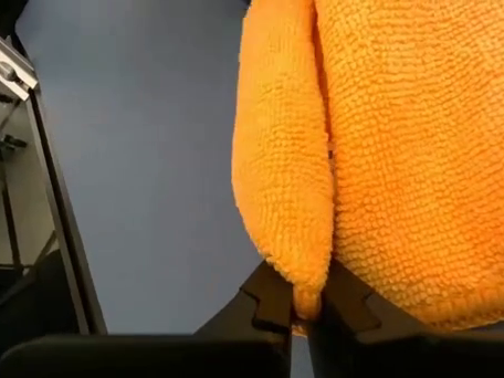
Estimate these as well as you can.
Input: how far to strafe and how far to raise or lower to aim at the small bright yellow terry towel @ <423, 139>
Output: 0.034 m right and 0.037 m up, roughly.
